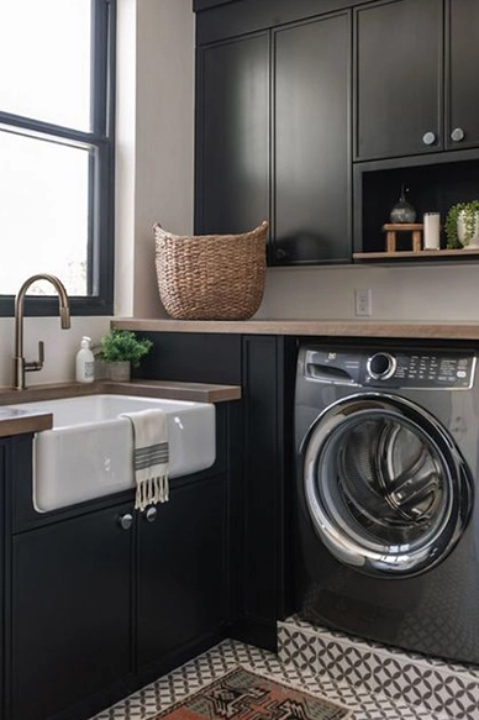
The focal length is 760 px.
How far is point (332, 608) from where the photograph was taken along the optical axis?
2.43 m

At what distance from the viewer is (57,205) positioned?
2927 mm

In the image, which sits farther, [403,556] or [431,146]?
[431,146]

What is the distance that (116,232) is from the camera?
312 centimetres

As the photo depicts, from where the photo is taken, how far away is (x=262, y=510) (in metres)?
2.59

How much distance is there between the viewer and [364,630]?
2365 mm

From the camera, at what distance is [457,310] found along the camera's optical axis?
2.94 m

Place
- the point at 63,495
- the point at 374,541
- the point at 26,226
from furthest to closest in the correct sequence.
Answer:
1. the point at 26,226
2. the point at 374,541
3. the point at 63,495

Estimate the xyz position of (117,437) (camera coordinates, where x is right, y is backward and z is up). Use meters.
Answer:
(-0.33, -2.11, -0.21)

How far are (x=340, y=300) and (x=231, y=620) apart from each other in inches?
53.7

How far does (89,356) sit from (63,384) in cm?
14

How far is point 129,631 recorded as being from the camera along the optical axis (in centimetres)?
222

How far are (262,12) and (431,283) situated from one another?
1.34m

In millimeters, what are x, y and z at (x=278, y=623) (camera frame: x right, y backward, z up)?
(129, -2541, -866)

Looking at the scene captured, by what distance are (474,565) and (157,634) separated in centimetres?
96

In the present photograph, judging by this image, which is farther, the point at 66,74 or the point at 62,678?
the point at 66,74

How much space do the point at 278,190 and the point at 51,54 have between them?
3.37 ft

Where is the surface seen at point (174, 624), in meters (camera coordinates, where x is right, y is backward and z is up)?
(-0.20, -2.40, -0.82)

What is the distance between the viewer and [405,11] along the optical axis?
2.75 metres

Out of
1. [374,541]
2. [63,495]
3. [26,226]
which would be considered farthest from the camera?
[26,226]

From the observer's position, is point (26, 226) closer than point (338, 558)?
No

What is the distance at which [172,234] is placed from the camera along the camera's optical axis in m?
3.16

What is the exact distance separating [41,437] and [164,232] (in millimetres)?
1241
